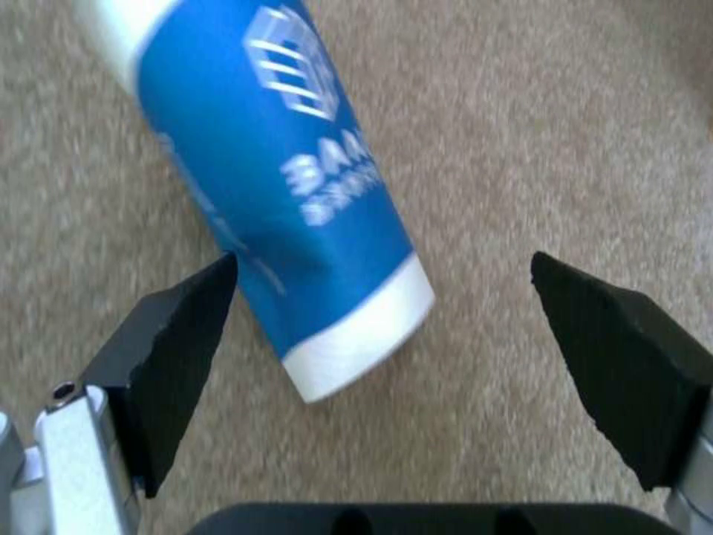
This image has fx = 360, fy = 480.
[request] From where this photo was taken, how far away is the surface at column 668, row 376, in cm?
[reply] 7.4
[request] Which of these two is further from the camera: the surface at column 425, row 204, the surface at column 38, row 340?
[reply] surface at column 425, row 204
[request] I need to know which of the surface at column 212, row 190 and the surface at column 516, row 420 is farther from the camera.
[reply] surface at column 516, row 420
